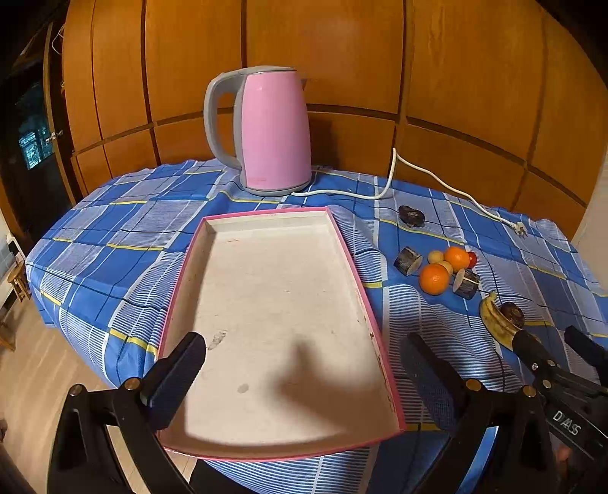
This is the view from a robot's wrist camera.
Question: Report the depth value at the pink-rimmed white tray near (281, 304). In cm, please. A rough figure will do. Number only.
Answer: 24

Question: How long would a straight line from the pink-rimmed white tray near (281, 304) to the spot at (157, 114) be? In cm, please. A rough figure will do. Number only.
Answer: 75

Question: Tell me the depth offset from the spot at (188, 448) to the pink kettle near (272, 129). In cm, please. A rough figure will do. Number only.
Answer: 21

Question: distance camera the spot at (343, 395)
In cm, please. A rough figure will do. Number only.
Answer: 17

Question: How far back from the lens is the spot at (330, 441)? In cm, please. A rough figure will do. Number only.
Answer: 14

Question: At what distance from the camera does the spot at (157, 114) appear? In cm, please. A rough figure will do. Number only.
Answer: 53

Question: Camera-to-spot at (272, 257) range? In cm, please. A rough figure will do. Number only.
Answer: 29

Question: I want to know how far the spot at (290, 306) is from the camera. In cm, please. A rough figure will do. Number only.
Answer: 24

